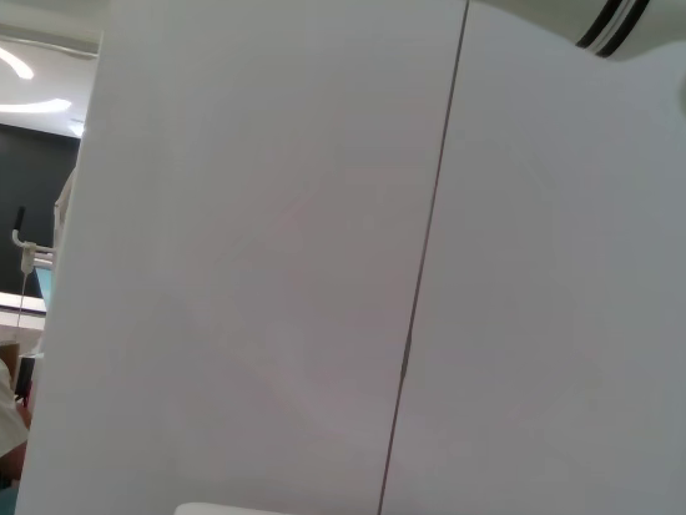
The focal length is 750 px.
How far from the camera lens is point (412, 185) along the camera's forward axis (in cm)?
79.2

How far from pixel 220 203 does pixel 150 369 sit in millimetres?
185

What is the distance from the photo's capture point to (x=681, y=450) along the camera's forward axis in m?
0.81

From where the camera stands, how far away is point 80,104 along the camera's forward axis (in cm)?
469.0

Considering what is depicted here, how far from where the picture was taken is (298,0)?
783 millimetres

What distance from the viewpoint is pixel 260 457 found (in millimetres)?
787

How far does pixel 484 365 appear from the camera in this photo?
0.80 m

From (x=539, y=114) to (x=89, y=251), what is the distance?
1.607 feet

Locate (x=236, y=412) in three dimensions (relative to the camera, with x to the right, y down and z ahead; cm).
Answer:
(-11.0, 16.0, 78.5)

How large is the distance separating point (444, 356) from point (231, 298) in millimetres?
232

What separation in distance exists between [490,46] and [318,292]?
31.6cm

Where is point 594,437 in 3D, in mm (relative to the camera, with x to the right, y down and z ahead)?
(268, 191, 808)

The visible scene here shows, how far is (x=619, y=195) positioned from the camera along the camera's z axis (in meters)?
0.81

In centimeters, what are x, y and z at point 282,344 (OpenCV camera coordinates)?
(-6.3, 9.1, 78.7)

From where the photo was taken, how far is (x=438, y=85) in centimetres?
79.2

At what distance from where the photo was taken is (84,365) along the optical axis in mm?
778

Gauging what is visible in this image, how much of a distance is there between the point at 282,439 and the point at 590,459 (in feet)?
1.07

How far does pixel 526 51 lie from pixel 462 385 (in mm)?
360
